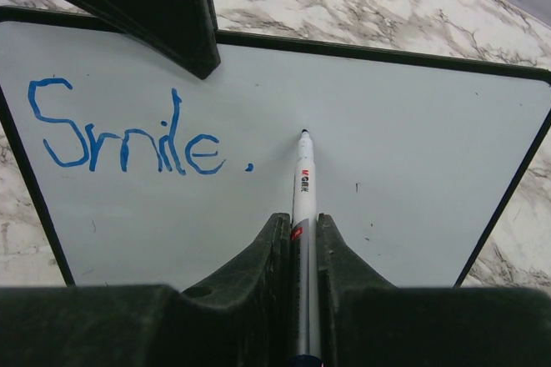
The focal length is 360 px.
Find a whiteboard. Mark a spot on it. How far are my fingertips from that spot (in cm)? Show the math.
Where the fingertips would meet: pixel (305, 222), depth ≈ 14.9 cm
Whiteboard: pixel (160, 194), depth ≈ 21.5 cm
Forward = object depth − fingertip depth = 21.5 − 14.9 = 6.6 cm
Right of the fingertips ≈ -8.9 cm
Down from the fingertips ≈ -0.8 cm
Total distance = √(forward² + right² + down²) = √(6.6² + (-8.9)² + (-0.8)²) = 11.1 cm
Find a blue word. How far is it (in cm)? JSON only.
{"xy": [91, 150], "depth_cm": 19.4}
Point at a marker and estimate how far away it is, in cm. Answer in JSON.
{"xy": [304, 223], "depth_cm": 12.8}
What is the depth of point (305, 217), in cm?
13.7
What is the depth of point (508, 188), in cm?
24.0
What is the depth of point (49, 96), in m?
0.175
